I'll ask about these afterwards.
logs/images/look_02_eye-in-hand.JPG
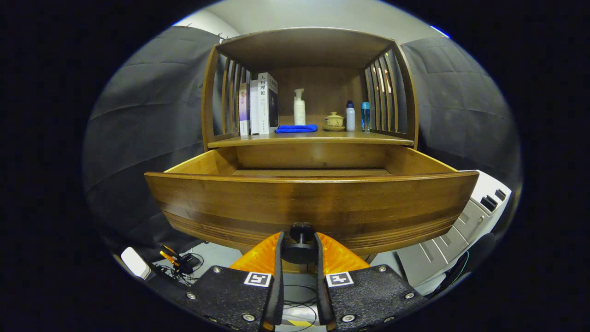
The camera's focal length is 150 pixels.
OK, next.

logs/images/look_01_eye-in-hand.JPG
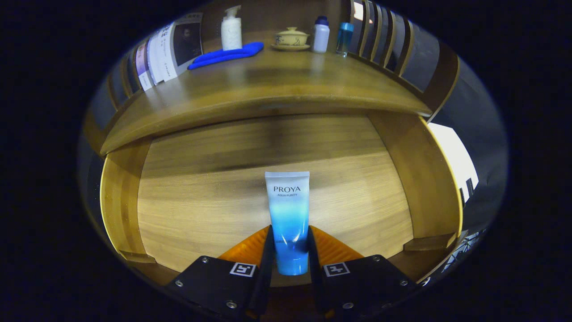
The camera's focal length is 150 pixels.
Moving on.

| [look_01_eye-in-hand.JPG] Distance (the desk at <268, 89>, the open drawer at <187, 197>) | 7.7 inches |
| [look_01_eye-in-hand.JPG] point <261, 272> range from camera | 2.5 inches |
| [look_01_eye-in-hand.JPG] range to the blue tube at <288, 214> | 4.8 inches |
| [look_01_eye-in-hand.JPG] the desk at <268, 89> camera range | 4.5 inches |
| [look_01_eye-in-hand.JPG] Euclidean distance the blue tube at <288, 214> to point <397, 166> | 8.4 inches |
